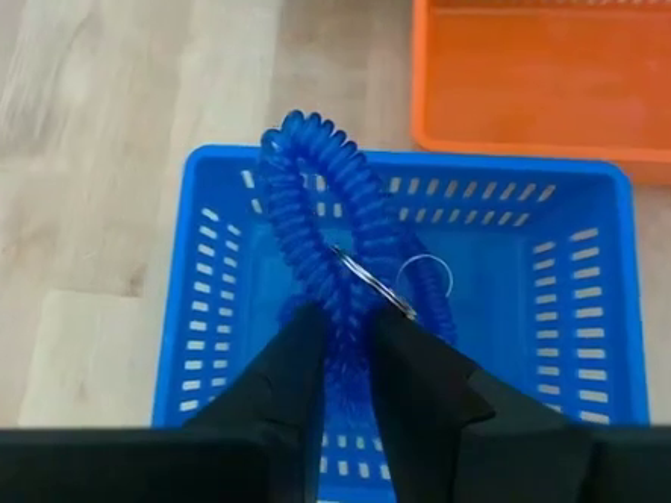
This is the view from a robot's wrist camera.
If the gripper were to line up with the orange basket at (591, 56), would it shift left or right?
Looks like right.
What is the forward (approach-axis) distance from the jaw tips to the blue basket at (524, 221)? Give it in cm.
Around 9.9 centimetres forward.
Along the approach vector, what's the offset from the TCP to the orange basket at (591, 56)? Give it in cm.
I'd say 15.7 centimetres.
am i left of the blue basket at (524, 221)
Yep.
